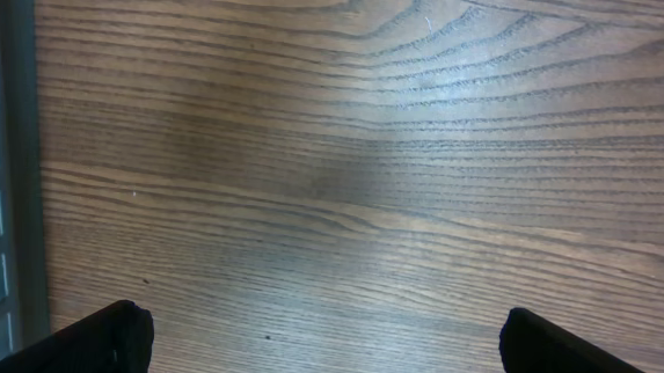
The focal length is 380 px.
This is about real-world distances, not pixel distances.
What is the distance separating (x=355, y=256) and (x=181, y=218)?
0.12 m

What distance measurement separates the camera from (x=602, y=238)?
0.782 ft

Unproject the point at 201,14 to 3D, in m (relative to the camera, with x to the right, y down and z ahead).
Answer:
(-0.074, -0.097, 0.211)

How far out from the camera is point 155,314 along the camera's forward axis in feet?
0.84

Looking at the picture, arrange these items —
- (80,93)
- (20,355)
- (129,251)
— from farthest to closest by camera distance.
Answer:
(129,251) > (80,93) > (20,355)

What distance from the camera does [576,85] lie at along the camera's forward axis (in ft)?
0.71

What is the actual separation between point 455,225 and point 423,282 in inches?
1.70

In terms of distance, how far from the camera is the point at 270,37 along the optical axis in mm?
213

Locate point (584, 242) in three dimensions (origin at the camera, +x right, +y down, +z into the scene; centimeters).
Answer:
(15.9, 3.5, 23.9)

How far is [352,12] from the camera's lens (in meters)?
0.21

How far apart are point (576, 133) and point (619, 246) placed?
0.263 ft

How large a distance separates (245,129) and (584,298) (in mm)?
244

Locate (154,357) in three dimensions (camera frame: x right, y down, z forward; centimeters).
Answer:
(-12.8, 12.3, 26.5)

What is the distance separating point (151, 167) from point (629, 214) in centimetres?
29.8

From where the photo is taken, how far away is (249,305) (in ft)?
0.83

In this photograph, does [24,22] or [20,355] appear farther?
[24,22]

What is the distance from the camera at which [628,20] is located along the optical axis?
20.8cm

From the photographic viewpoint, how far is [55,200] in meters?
0.24

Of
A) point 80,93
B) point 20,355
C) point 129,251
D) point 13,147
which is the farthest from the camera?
point 129,251

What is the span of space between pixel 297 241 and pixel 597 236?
189 millimetres

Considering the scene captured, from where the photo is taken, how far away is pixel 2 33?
185mm

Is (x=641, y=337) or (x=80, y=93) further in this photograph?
(x=641, y=337)

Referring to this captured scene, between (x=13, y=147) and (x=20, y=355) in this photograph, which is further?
(x=13, y=147)
